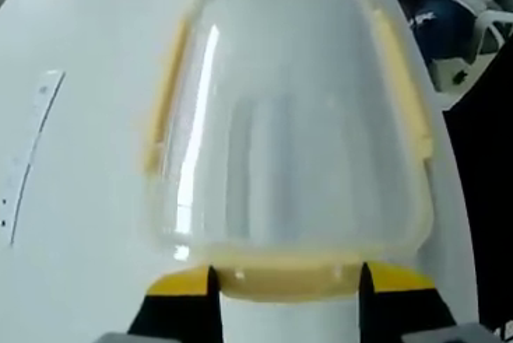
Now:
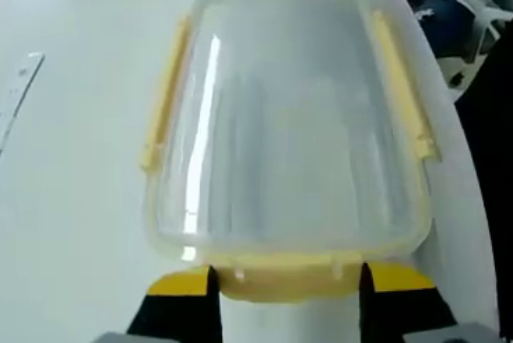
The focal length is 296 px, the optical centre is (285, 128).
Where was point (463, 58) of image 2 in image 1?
[464, 58]
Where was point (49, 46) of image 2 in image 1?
[67, 62]
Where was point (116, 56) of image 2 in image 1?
[134, 74]
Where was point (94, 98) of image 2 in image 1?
[116, 115]
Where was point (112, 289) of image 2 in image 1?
[142, 285]
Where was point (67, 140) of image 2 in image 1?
[93, 154]
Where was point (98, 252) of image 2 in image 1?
[128, 254]
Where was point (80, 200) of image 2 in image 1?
[109, 209]
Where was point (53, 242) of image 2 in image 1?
[86, 247]
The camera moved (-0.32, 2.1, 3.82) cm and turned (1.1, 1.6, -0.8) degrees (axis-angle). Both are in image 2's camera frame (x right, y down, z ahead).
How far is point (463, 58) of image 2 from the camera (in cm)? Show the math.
In image 1: (464, 58)
Lens distortion: too large to triangulate
Depth by eye ≈ 84.8 cm
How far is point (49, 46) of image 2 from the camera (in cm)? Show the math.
In image 1: (67, 62)
Lens distortion: too large to triangulate
Depth by eye ≈ 34.8 cm
